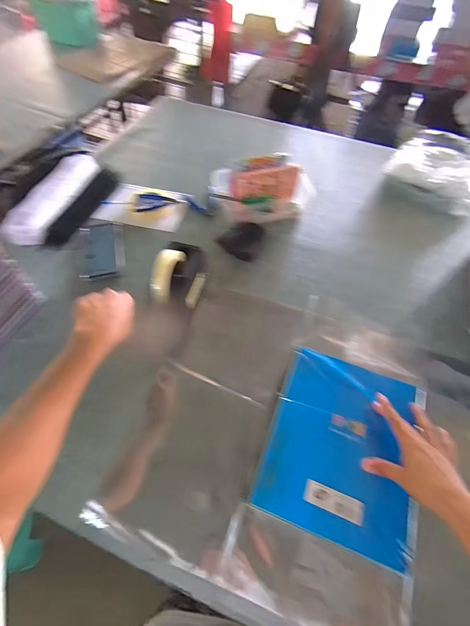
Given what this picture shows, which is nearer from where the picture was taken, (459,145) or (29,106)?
(459,145)

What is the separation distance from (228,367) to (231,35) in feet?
7.129

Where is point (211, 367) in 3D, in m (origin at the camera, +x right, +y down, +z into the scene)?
(-0.049, 0.111, 0.608)

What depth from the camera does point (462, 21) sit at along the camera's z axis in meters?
1.559

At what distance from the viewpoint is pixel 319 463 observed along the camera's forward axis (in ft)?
1.389

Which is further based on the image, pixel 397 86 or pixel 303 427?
pixel 397 86

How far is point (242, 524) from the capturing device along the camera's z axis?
42.6 cm

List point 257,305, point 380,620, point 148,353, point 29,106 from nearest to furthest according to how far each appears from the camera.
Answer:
1. point 380,620
2. point 148,353
3. point 257,305
4. point 29,106

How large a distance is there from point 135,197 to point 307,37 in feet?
5.111

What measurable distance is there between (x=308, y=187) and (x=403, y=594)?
2.479ft

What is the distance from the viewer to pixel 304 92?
4.686ft

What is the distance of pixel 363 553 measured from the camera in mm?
372

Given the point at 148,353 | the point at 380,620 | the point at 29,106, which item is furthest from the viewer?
the point at 29,106

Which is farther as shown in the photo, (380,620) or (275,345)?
(275,345)

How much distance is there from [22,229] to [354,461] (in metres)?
0.822

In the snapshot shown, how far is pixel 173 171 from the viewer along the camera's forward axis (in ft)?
3.711

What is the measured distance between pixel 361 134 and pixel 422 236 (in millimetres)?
1774

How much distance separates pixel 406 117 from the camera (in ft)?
6.718

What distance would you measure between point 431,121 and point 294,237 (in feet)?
5.237

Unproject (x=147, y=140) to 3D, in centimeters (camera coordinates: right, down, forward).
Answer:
(-31.5, -62.4, 107.7)

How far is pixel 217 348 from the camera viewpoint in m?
0.619

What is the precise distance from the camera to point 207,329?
2.045 ft

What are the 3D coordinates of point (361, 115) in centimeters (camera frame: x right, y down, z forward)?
(87.6, -136.2, 206.6)
